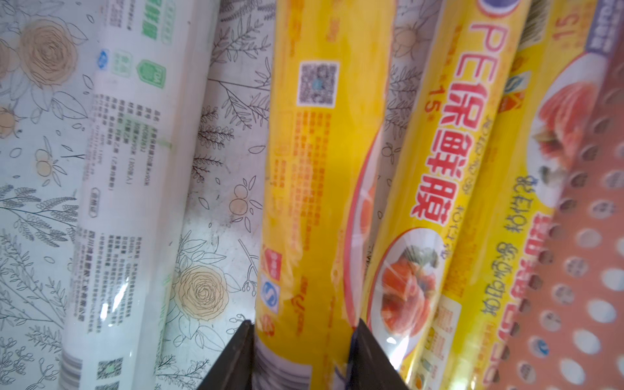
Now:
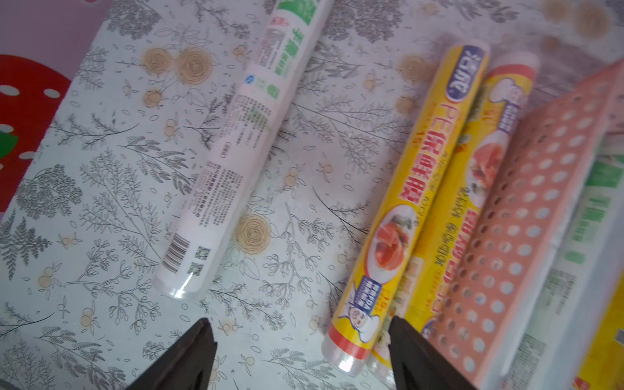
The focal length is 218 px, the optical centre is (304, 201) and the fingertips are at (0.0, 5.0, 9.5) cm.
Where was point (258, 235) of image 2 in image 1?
[209, 292]
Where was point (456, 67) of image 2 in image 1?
out of view
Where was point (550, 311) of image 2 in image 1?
out of view
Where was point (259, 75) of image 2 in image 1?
[115, 47]
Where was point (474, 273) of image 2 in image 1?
[552, 318]
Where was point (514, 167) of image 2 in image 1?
[608, 114]
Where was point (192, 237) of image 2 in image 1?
[84, 352]
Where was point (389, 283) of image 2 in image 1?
[410, 355]
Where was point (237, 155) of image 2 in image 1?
[118, 206]
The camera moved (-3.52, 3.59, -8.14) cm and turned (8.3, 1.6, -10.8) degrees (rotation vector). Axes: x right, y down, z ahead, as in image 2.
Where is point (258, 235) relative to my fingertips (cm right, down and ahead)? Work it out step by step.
In image 1: (209, 292)
Lens distortion: small
Without the rotation = (209, 292) rotated by (-8.3, -1.6, 10.8) degrees = (175, 311)
Parallax in x = 175 − 258 = -83 px
Pixels from centre = 175 − 304 = -129 px
Depth = (focal length × move right − pixels from centre × move ahead) ÷ parallax = (218 × (-3.52) − (-129) × (-8.14)) ÷ (-83) = (-767.36 − 1050.06) ÷ (-83) = -1817.42 ÷ (-83) = 21.9 cm
Right of the camera ≈ -4.7 cm
Down from the camera ≈ 3.1 cm
From the fingertips = (right, down, depth) − fingertips = (-4.7, 3.1, 21.9) − (0.0, 5.0, 9.5) = (-4.7, -1.9, 12.4) cm
Between the fingers? no
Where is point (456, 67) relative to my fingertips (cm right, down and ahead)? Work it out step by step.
In image 1: out of view, so can't triangulate
Estimated depth ≈ 19.4 cm
Right of the camera ≈ 13.5 cm
Down from the camera ≈ -11.3 cm
From the fingertips = (right, down, depth) − fingertips = (13.5, -11.3, 19.4) − (0.0, 5.0, 9.5) = (13.5, -16.3, 9.9) cm
Between the fingers? no
